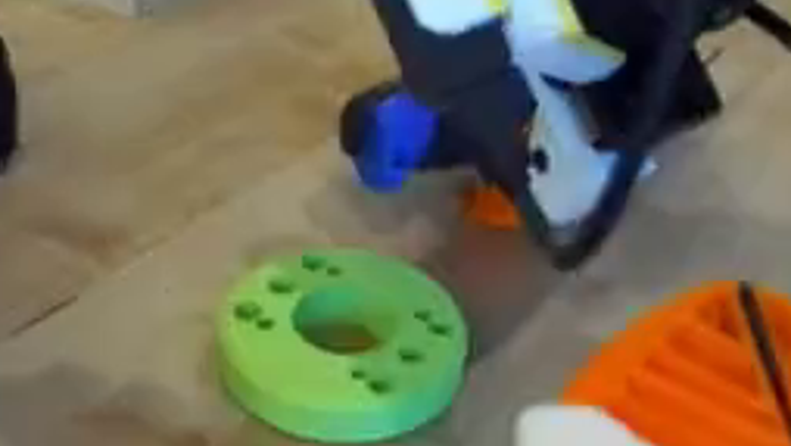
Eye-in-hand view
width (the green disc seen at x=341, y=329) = 0.084 meters
